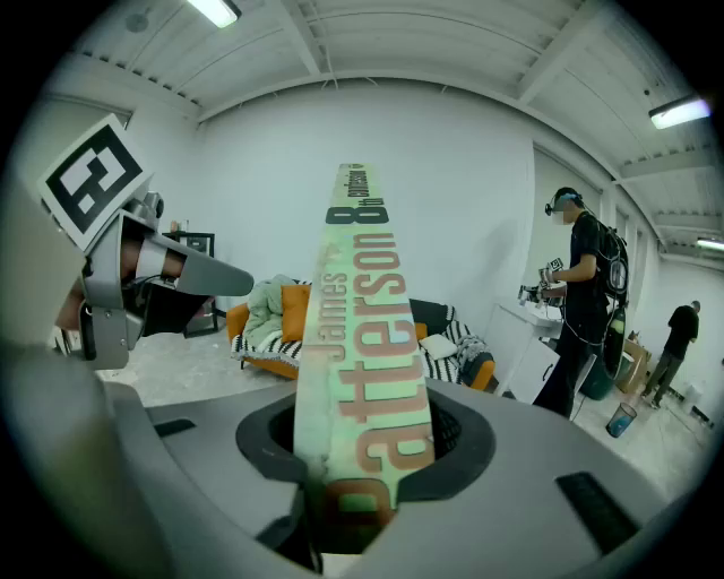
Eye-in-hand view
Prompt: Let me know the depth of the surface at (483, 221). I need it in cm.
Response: 127.1

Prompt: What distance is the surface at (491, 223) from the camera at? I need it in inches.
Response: 49.8

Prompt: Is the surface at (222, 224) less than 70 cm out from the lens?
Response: No.

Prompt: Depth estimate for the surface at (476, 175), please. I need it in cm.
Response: 118.7

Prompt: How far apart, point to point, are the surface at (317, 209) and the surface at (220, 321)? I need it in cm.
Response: 172.9

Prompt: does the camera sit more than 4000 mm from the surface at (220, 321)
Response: No.

